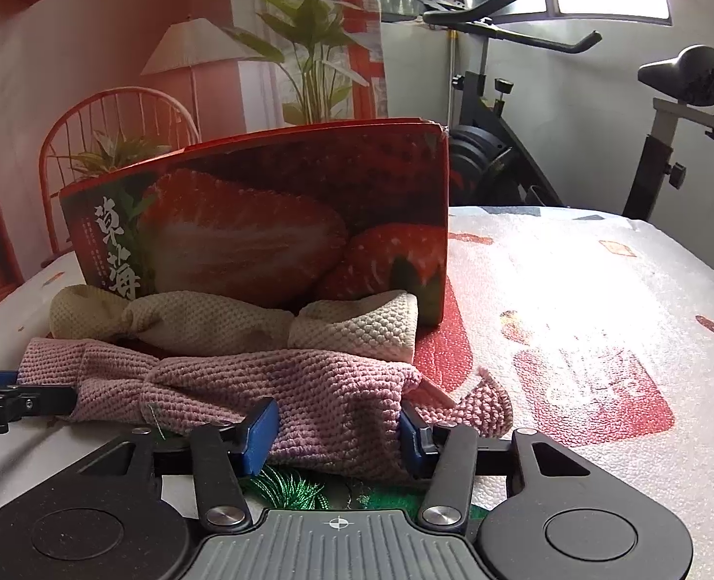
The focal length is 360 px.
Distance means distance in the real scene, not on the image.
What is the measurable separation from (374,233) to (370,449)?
13.2cm

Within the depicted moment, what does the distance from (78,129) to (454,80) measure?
1043 millimetres

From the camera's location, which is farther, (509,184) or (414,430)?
(509,184)

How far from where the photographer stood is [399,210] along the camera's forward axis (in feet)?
0.688

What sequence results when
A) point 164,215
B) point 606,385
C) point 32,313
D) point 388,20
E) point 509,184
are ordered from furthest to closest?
point 388,20 → point 509,184 → point 32,313 → point 164,215 → point 606,385

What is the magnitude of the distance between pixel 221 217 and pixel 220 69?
27.96 inches

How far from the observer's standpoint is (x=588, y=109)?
856 millimetres

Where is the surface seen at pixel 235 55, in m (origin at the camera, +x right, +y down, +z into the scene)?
(-0.273, -0.562, 0.704)

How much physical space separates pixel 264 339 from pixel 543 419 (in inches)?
6.22

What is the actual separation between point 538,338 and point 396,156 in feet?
0.481

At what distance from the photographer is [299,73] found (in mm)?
789

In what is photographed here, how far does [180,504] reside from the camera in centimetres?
12.3

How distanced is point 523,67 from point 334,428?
4.468ft

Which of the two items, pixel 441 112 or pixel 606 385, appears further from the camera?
pixel 441 112

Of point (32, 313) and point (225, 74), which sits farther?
point (225, 74)

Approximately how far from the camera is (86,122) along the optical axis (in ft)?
1.973

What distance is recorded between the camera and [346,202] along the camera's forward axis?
211mm

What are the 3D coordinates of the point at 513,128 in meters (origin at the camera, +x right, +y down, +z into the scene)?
(0.578, -0.602, 1.173)

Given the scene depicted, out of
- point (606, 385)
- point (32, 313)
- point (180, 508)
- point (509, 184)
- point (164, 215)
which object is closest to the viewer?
point (180, 508)

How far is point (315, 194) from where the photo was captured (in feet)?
0.693

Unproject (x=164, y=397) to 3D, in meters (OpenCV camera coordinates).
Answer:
(-0.094, 0.051, 0.156)

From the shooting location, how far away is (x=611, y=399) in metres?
0.165

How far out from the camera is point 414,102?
1291mm
